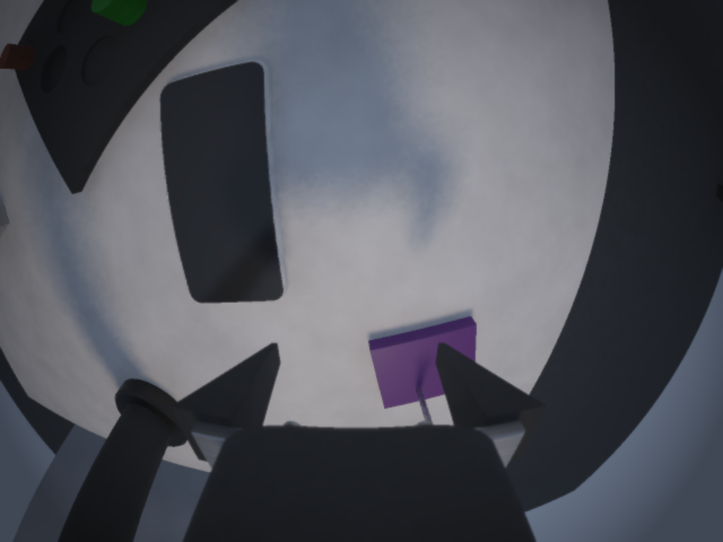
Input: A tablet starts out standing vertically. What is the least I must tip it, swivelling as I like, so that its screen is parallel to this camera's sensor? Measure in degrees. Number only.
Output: 67
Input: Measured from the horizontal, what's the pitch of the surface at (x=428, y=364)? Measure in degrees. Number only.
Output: 0
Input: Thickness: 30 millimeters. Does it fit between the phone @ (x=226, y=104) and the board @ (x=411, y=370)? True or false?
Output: true
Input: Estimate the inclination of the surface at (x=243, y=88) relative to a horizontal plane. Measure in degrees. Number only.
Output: 0
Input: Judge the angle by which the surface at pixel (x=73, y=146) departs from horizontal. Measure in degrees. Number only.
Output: 0
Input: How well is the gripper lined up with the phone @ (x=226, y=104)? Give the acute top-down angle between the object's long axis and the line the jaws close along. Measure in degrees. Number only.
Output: 88
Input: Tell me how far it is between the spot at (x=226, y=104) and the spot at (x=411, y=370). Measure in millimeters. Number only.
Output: 211
